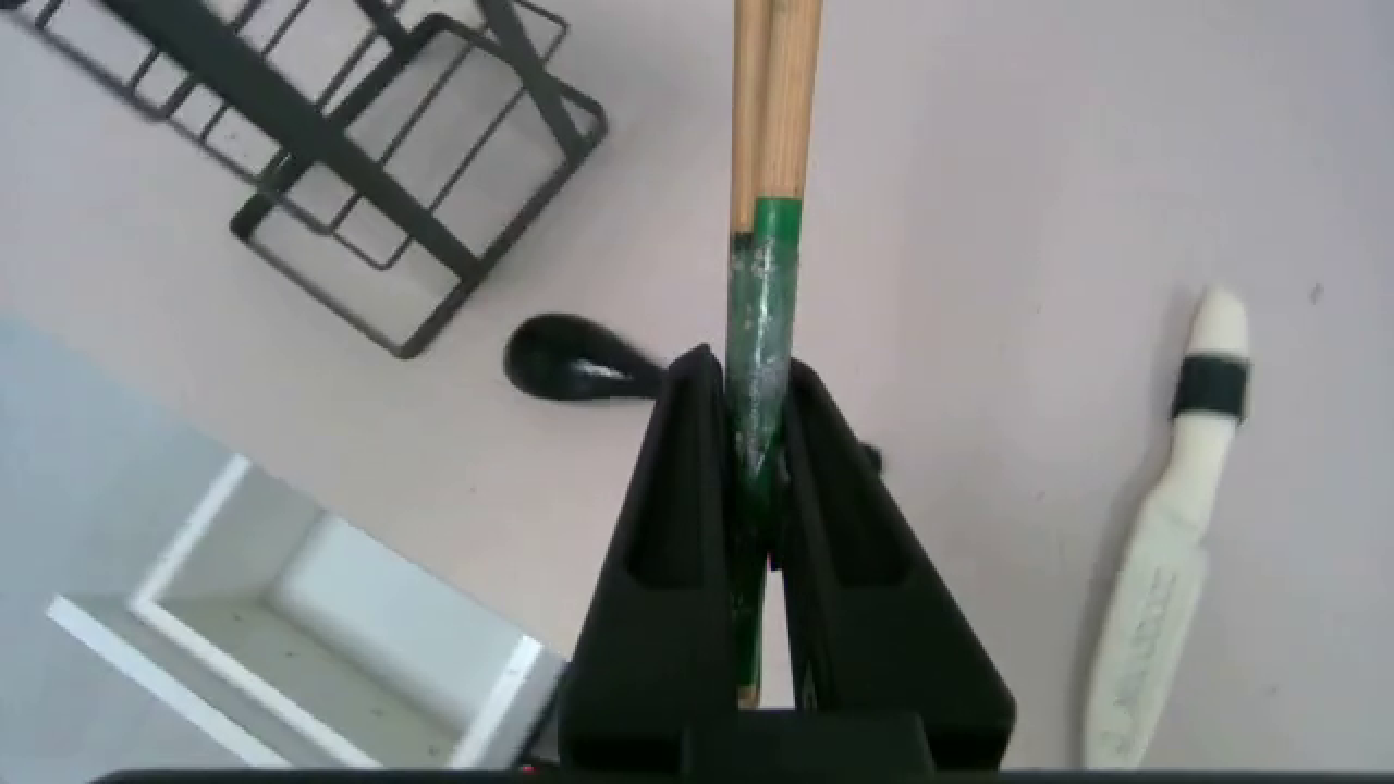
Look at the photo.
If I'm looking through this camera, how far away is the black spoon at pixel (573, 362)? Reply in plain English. The black spoon at pixel (573, 362) sits about 0.296m away.
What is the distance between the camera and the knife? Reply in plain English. Somewhere near 0.268m.
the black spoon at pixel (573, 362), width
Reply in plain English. My estimate is 0.035m.
